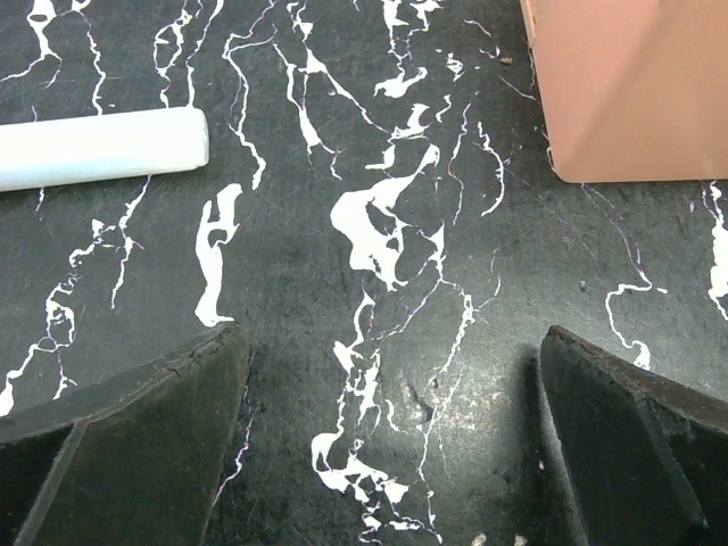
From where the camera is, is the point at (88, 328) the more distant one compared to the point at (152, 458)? Yes.
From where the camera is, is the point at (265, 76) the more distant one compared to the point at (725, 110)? Yes.
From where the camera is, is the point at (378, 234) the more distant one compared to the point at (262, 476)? Yes.
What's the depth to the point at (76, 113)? 19.5cm.
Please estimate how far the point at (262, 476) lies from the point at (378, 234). 8.5cm.
